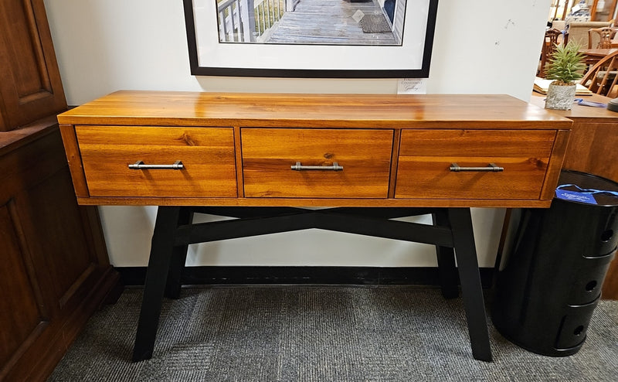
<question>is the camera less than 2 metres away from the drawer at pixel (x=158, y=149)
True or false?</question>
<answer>True.</answer>
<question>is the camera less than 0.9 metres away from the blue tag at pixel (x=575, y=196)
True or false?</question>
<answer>False.</answer>
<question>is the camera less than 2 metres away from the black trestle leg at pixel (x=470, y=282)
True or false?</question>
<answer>True.</answer>
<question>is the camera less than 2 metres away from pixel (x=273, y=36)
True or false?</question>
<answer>True.</answer>
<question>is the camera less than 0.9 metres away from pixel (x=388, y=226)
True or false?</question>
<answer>False.</answer>
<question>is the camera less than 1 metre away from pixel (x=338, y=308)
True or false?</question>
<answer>False.</answer>
